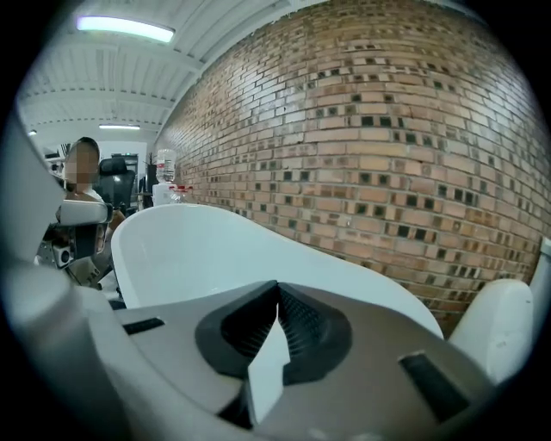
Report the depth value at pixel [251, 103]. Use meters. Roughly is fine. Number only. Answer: 0.68
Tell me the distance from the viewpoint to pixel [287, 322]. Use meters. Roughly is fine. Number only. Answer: 0.09
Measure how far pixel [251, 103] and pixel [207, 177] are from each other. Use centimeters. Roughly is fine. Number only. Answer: 71
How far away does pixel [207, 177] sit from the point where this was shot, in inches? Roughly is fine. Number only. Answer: 42
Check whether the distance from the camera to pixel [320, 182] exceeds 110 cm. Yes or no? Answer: No.
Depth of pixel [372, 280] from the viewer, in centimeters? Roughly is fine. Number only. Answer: 40
